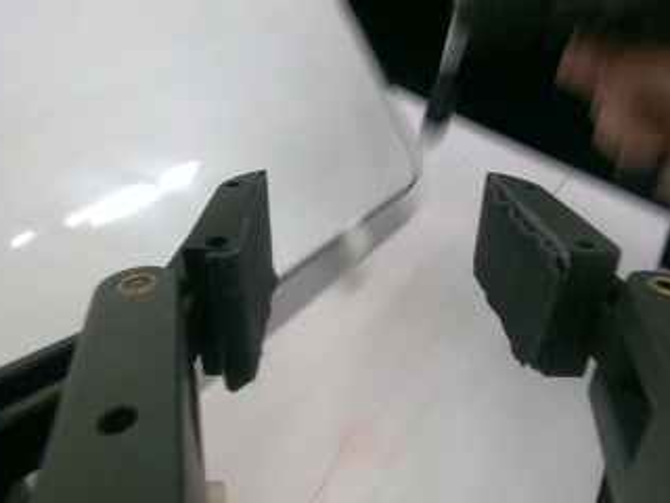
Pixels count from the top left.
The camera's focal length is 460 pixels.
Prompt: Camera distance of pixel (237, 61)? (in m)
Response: Looks like 0.275m.

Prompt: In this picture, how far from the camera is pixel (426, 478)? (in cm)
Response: Its depth is about 21.9cm.

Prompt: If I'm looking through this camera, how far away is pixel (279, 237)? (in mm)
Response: 265mm or so.

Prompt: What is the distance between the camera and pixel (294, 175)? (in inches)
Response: 11.1in or so.

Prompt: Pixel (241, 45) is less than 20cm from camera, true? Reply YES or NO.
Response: NO

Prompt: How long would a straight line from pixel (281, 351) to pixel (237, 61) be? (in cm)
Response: ~17.4cm

